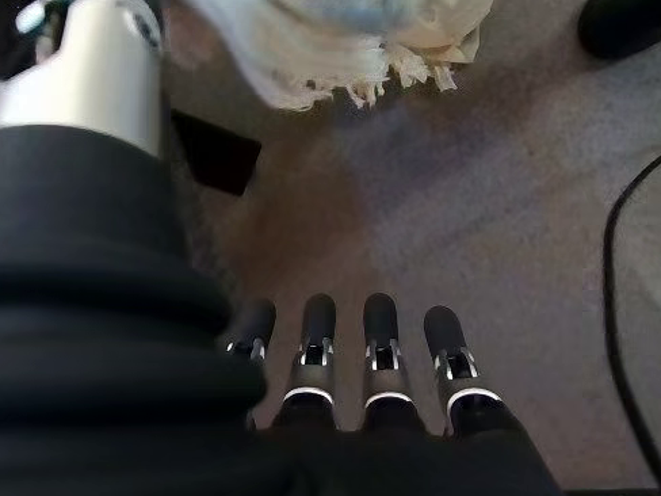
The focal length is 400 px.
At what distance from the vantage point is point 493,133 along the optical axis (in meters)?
0.368

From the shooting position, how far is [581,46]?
32.1cm

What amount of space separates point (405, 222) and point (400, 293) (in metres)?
0.080

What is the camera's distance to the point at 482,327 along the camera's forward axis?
423 millimetres

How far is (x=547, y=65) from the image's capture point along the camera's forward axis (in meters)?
0.335

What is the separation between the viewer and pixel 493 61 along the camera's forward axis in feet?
1.150

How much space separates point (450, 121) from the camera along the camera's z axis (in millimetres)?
379

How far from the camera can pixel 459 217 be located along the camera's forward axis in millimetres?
400

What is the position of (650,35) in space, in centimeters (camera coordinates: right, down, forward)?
(24.1, -16.0, 30.1)

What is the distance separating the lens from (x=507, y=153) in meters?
0.367

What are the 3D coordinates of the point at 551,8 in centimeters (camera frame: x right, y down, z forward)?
(17.7, -19.1, 32.2)

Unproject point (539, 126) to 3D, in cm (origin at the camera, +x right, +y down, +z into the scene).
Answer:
(18.1, -10.5, 35.0)

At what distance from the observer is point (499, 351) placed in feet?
1.396
